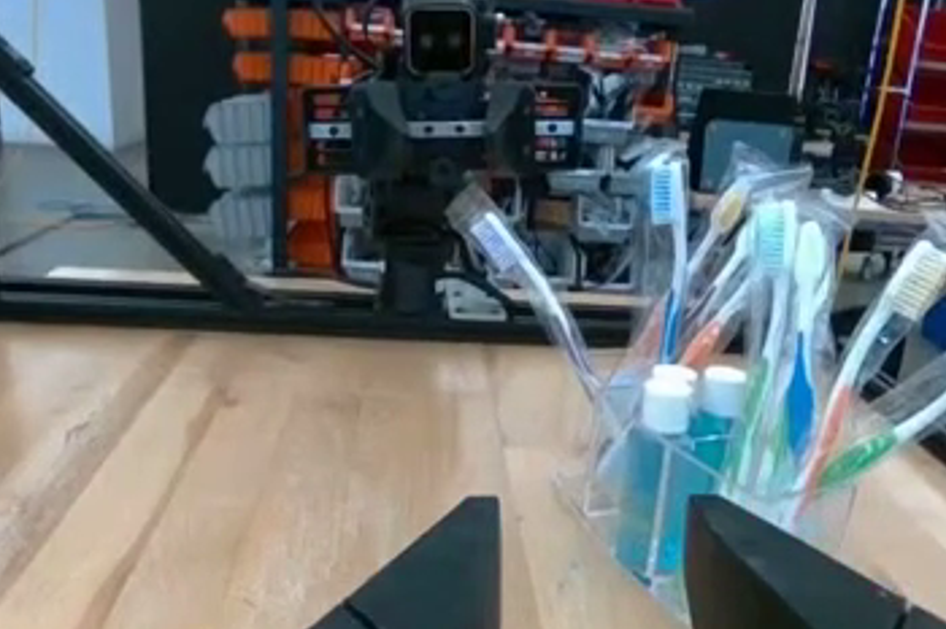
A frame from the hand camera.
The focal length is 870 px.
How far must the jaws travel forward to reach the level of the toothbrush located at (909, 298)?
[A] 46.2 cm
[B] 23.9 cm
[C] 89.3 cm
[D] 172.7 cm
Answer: [B] 23.9 cm
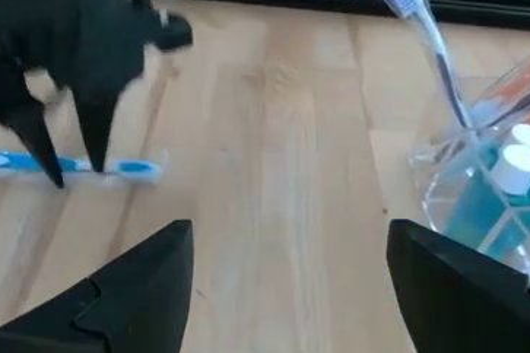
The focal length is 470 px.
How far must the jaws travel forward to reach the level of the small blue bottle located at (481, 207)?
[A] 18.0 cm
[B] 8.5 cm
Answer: [A] 18.0 cm
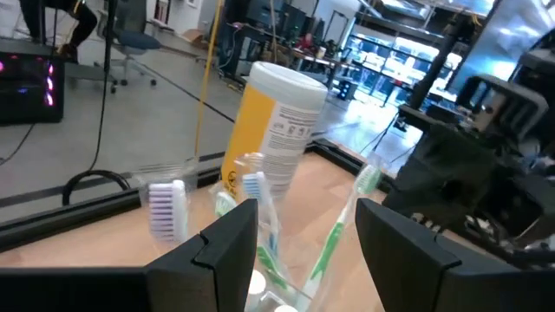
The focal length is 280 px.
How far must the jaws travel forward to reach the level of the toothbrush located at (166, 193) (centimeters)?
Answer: 2.1 cm
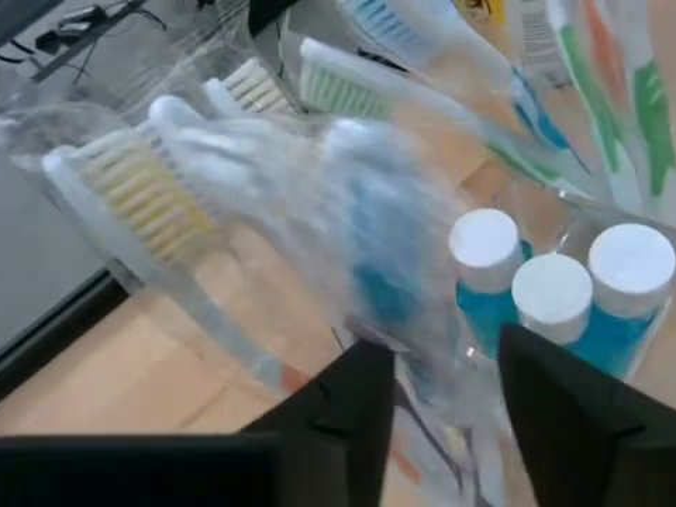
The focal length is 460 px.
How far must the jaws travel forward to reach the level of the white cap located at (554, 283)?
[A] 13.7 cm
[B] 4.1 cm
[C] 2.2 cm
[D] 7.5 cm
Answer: [C] 2.2 cm
